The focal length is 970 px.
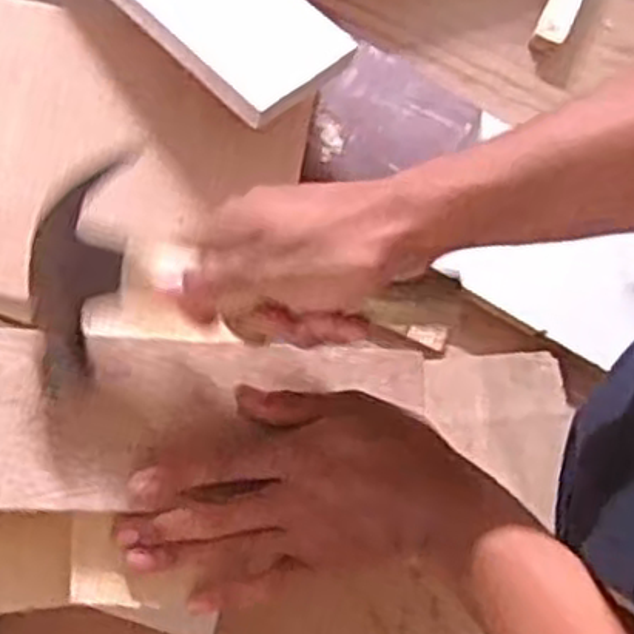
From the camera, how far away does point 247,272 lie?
17.92 inches

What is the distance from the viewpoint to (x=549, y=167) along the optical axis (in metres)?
0.441

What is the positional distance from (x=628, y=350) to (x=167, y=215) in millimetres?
295

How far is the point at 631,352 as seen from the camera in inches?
24.76

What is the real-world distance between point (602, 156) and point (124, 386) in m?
0.262

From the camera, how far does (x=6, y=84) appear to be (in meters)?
0.595

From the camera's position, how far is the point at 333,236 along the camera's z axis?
451 millimetres

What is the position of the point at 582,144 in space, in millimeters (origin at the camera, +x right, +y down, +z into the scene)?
(111, -74, 440)

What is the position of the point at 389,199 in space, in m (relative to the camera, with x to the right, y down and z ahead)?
(0.031, -0.054, 0.457)

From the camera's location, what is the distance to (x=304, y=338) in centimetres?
48.8

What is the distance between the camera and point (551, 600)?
0.455 metres

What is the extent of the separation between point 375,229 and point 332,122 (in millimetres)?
209

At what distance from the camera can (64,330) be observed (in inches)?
19.36

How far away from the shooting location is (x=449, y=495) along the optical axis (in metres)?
0.522

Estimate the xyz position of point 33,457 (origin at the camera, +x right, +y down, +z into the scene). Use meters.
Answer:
(-0.151, 0.075, 0.499)
